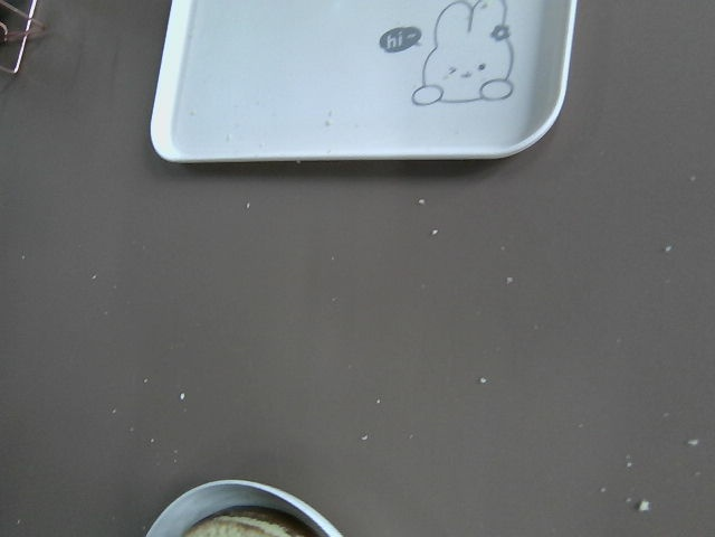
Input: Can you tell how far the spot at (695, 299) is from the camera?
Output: About 23.6 centimeters.
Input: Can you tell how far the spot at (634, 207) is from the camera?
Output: About 25.2 centimeters.
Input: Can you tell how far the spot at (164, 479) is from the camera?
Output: About 37.3 centimeters.
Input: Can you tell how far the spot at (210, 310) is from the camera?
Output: About 37.3 centimeters.
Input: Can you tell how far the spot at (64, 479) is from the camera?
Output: About 42.5 centimeters.
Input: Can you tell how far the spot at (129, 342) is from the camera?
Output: About 40.8 centimeters.
